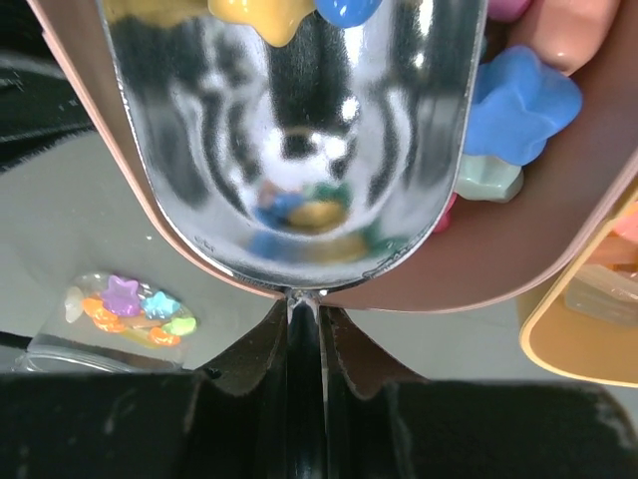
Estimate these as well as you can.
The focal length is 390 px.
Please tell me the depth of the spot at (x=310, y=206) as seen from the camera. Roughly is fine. 99 mm
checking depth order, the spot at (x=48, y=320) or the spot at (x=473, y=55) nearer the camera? the spot at (x=473, y=55)
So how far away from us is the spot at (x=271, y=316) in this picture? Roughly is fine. 112 mm
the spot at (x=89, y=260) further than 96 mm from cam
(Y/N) Y
